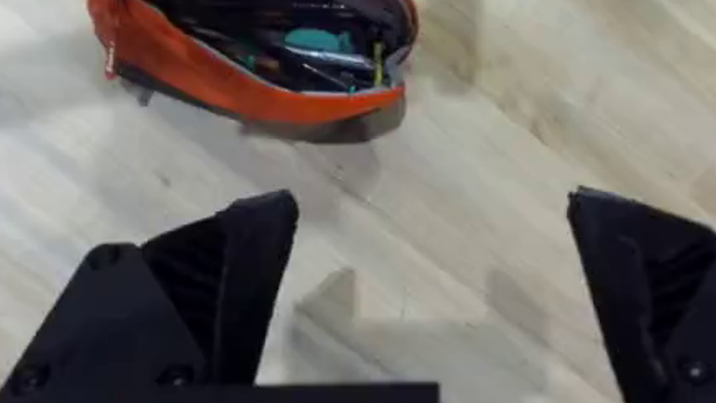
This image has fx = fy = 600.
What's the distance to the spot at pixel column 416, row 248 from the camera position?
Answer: The camera is 472 millimeters from the spot at pixel column 416, row 248.
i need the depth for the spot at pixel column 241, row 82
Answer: Maybe 409 millimeters.
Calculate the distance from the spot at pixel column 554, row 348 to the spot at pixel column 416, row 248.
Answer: ~135 millimeters
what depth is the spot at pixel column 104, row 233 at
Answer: 458 millimeters or so.
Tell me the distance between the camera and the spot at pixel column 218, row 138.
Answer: Roughly 473 millimeters from the viewpoint.
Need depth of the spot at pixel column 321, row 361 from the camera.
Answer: Approximately 456 millimeters.
